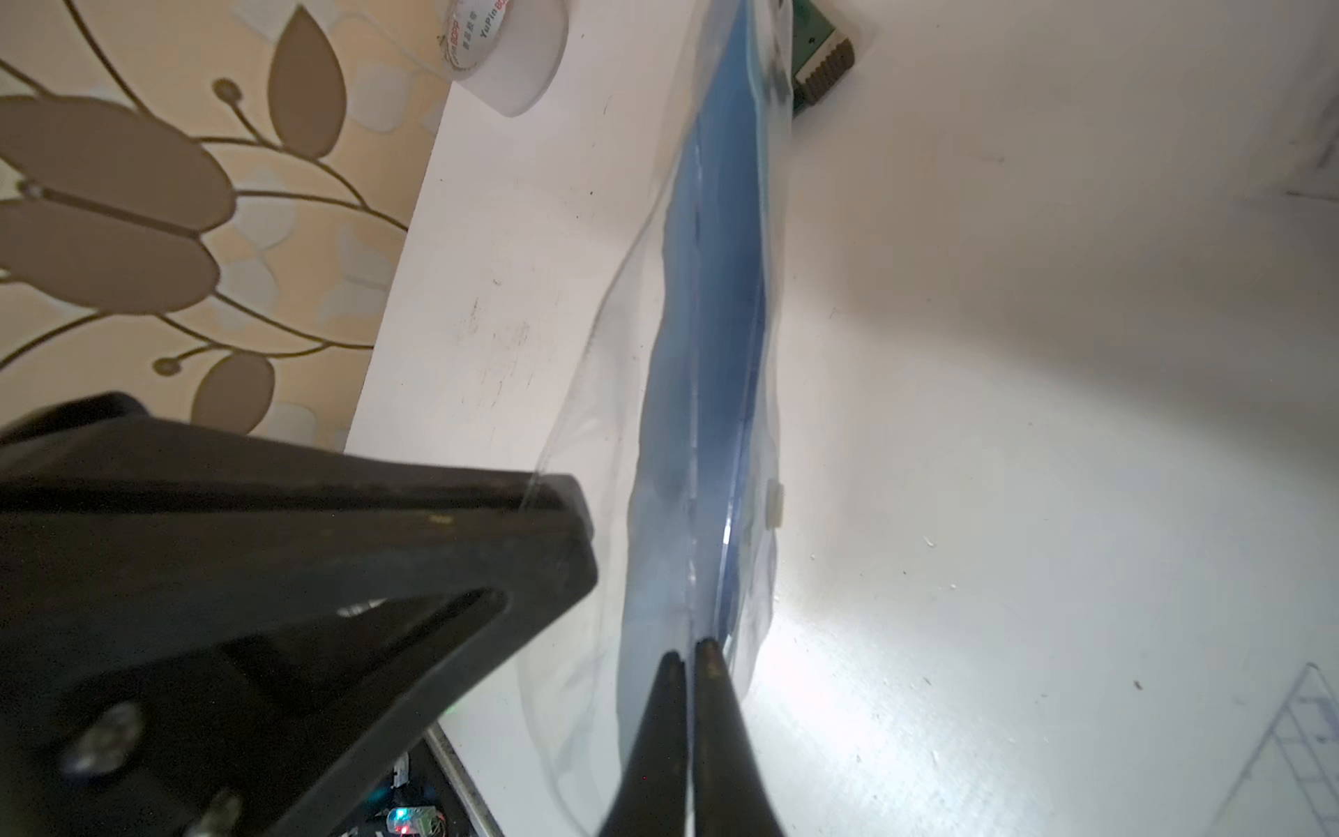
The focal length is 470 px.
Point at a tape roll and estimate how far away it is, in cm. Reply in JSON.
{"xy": [504, 39], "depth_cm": 33.1}
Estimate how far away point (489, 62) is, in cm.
33.8
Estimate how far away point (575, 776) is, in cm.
29.9
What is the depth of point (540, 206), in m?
0.352
